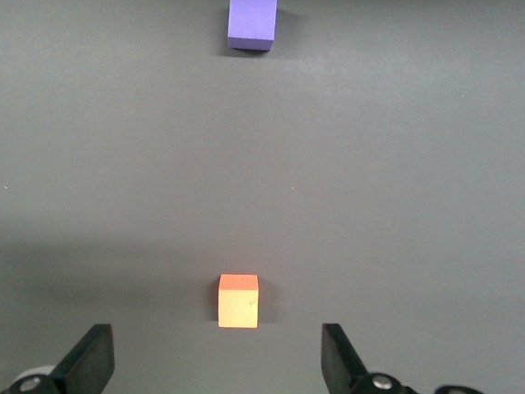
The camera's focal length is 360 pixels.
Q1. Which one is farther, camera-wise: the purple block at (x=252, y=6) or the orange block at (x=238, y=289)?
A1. The orange block, I'd say.

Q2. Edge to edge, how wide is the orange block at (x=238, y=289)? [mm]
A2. Approximately 58 mm.

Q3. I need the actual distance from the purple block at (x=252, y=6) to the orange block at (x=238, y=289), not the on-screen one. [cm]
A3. Somewhere around 39.3 cm.

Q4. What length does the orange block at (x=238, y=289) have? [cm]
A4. My estimate is 8.2 cm.

